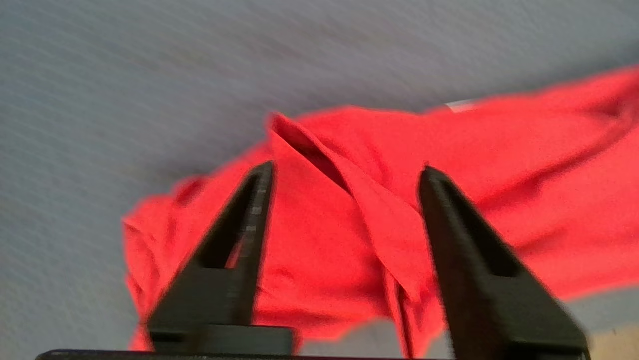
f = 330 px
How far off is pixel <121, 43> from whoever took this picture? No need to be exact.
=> Approx. 18 centimeters.
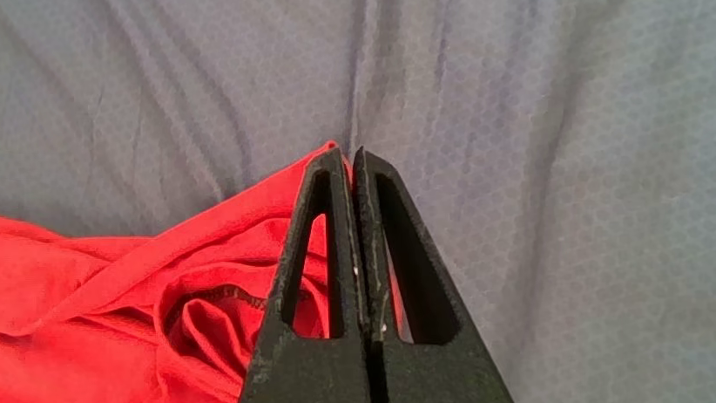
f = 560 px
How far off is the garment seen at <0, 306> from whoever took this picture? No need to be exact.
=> Approx. 31 centimeters.
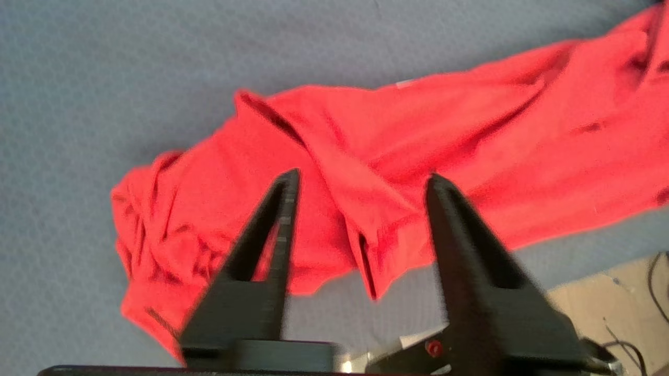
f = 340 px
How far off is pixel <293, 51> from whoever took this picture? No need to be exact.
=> Approx. 23 centimeters.
